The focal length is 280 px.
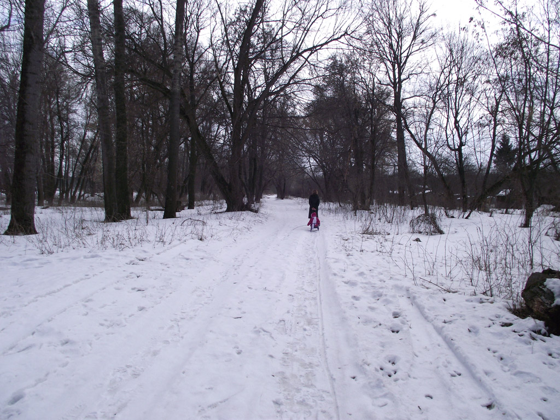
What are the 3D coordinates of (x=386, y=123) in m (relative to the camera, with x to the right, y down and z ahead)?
(7.00, -5.64, 18.08)

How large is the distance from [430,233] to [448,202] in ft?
32.7

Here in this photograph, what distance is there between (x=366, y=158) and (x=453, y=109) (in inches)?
250

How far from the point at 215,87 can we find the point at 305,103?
5327 millimetres

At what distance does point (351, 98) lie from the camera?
17.8 m

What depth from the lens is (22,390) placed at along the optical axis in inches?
89.5

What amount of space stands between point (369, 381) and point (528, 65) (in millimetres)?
13839

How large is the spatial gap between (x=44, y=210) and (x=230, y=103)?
12.8m

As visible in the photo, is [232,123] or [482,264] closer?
[482,264]

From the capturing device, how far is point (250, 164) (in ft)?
81.8

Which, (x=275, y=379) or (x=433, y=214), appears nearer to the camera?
(x=275, y=379)

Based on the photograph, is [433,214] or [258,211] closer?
[433,214]

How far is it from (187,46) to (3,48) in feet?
24.1

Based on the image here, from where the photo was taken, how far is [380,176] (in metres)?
25.8

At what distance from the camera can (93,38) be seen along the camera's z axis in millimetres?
9258

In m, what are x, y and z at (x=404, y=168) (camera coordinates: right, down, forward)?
(6.87, -2.30, 15.18)

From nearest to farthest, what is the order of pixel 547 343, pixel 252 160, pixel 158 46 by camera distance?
pixel 547 343
pixel 158 46
pixel 252 160

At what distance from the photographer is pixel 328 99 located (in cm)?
1412

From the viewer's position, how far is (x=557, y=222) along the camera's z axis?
817 centimetres

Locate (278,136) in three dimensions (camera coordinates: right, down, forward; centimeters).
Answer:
(-11, -430, 1627)

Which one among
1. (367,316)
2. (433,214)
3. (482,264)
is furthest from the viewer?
(433,214)

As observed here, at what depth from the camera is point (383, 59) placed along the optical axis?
17.1 meters

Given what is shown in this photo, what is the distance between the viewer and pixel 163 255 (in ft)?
20.0
